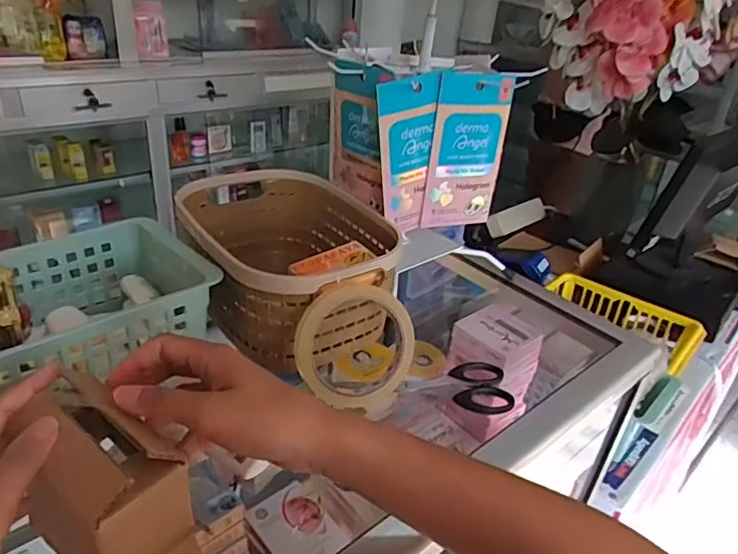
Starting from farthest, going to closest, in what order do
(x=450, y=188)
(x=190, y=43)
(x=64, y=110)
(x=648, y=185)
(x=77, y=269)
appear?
1. (x=190, y=43)
2. (x=64, y=110)
3. (x=648, y=185)
4. (x=450, y=188)
5. (x=77, y=269)

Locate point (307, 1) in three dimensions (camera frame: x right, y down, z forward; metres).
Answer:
(-0.264, -1.177, 2.387)

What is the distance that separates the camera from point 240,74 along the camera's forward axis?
1814mm

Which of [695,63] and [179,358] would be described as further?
[695,63]

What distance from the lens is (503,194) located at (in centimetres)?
263.3

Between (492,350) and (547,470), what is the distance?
1.888ft

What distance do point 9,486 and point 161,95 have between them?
1.653 metres

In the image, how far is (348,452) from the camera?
0.300 meters

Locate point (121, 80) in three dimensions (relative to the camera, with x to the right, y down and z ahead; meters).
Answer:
(-0.725, -0.575, 1.638)

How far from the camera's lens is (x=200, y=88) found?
5.837ft

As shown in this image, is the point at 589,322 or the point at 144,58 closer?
the point at 589,322

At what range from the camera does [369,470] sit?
30.3 centimetres

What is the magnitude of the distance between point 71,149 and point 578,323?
1.586 meters

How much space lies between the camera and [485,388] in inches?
18.42

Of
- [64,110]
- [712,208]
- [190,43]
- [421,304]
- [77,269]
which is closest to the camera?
[77,269]

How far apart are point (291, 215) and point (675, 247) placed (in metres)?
0.816

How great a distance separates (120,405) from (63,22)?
179.7 centimetres

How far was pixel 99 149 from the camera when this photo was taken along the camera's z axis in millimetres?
1727

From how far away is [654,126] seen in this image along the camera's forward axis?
1.174m

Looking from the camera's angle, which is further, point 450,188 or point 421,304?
point 421,304

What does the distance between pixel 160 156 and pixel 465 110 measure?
149.2 centimetres

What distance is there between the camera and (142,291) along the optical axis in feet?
1.552

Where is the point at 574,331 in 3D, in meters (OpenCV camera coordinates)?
(0.220, 0.059, 0.599)
